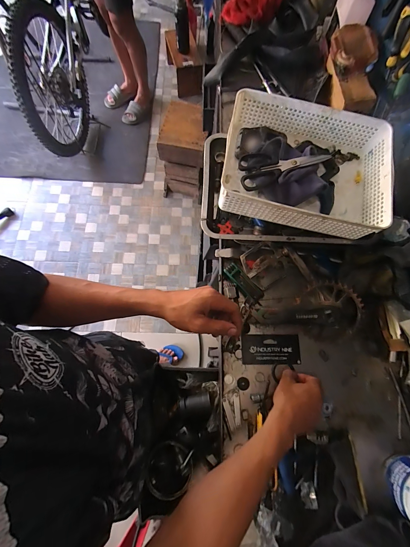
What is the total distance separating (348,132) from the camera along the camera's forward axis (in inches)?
21.58

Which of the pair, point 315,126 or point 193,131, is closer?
point 315,126

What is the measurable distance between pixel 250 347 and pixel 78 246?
4.435 ft

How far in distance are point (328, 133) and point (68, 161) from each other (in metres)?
1.621

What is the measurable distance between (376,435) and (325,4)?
130.0cm

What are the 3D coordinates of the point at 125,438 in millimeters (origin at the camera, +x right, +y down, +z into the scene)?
(-117, 244, 370)

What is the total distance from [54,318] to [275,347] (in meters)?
0.431

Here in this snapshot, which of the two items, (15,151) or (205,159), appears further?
(15,151)

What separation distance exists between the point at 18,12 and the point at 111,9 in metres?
0.448

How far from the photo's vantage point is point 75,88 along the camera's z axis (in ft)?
4.619

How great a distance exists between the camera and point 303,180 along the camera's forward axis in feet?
1.619

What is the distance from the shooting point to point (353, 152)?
0.585 m

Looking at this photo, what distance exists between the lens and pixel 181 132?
51.03 inches

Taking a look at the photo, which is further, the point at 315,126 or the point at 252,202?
the point at 315,126

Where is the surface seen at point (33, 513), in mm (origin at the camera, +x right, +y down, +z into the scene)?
(-119, 167, 175)

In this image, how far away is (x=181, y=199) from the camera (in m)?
1.643

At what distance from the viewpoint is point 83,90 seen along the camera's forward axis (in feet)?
5.111

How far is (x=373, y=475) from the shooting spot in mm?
483

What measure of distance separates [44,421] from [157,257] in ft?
4.402

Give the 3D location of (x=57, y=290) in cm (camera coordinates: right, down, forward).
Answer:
(-22.6, 2.6, 38.6)

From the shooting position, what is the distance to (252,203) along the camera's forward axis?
0.468 meters

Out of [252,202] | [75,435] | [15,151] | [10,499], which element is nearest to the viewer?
[10,499]

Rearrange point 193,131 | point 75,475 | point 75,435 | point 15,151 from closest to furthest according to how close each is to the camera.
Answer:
point 75,475 → point 75,435 → point 193,131 → point 15,151
